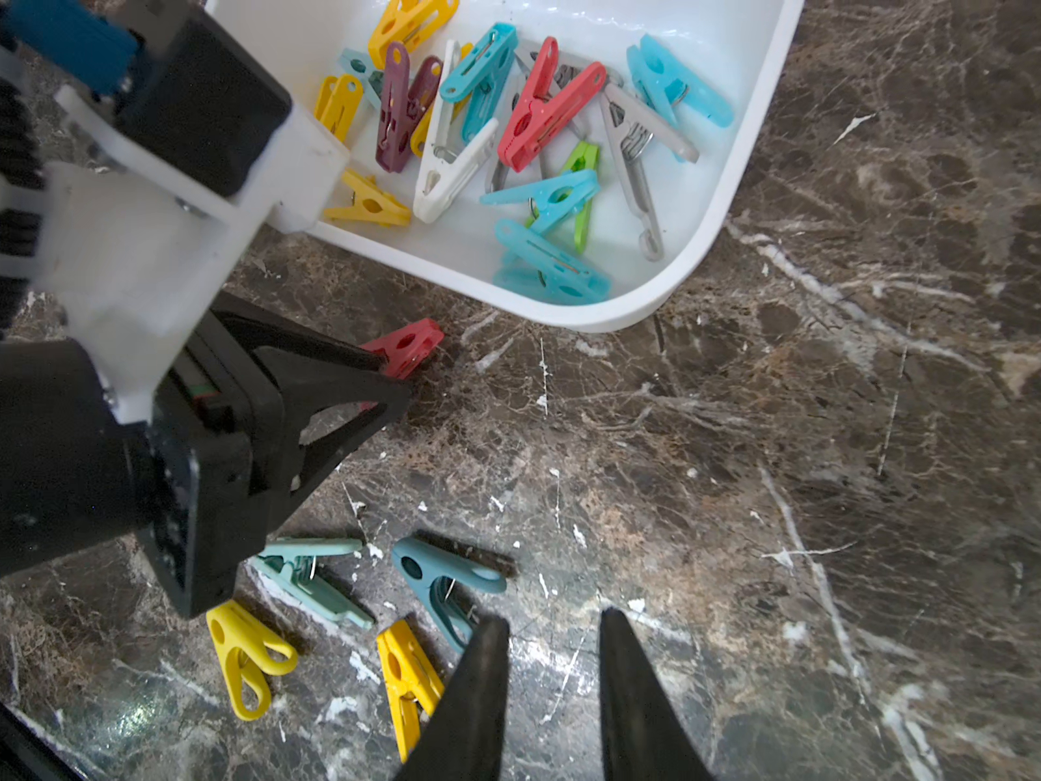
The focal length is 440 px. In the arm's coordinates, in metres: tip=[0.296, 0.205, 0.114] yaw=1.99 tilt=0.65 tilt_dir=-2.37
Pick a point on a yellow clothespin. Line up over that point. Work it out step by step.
Yellow clothespin: at (243, 638)
Where the gripper would land: (611, 544)
Offset right in the picture: about -0.184 m
Offset up in the picture: about -0.050 m
Picture right, in the arm's axes = (cos(yaw), sin(yaw)) = (cos(1.99), sin(1.99)) = (-0.407, 0.913)
Picture up, in the arm's axes = (-sin(yaw), cos(yaw)) = (-0.913, -0.407)
Move = offset right * picture right + offset up * picture up = -0.184 * (-0.407, 0.913) + (-0.050) * (-0.913, -0.407) = (0.121, -0.148) m
Goal = tip + move = (0.296, 0.205) + (0.121, -0.148) = (0.417, 0.057) m
Distance to move = sqrt(0.121^2 + (-0.148)^2) = 0.191 m
Lined up to begin with (within 0.02 m)? 0.191 >= 0.02, so no
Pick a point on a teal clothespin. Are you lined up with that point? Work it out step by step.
Teal clothespin: at (286, 560)
Where the gripper would land: (611, 544)
Offset right in the picture: about -0.161 m
Offset up in the picture: about -0.013 m
Picture right, in the arm's axes = (cos(yaw), sin(yaw)) = (cos(1.99), sin(1.99)) = (-0.407, 0.913)
Picture up, in the arm's axes = (-sin(yaw), cos(yaw)) = (-0.913, -0.407)
Move = offset right * picture right + offset up * picture up = -0.161 * (-0.407, 0.913) + (-0.013) * (-0.913, -0.407) = (0.077, -0.142) m
Goal = tip + move = (0.296, 0.205) + (0.077, -0.142) = (0.373, 0.063) m
Distance to move = sqrt(0.077^2 + (-0.142)^2) = 0.162 m
Lined up (within 0.02 m)? 0.162 >= 0.02, so no
